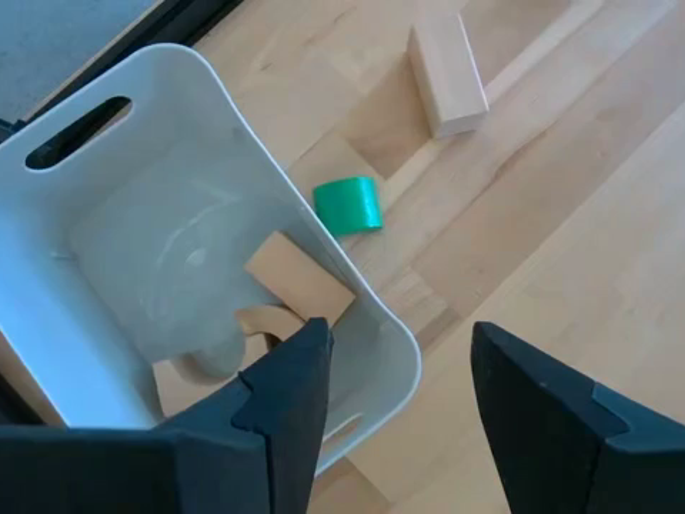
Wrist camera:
For this image, determine the depth of the spot at (631, 133). Tell me briefly.
Close to 28.5 centimetres.

Given 11 centimetres, is the spot at (581, 487) nearer the camera than that? True or false?
true

Which sits in front relative to the camera, the spot at (293, 299) or the spot at (2, 54)? Answer in a sentence.
The spot at (293, 299) is closest.

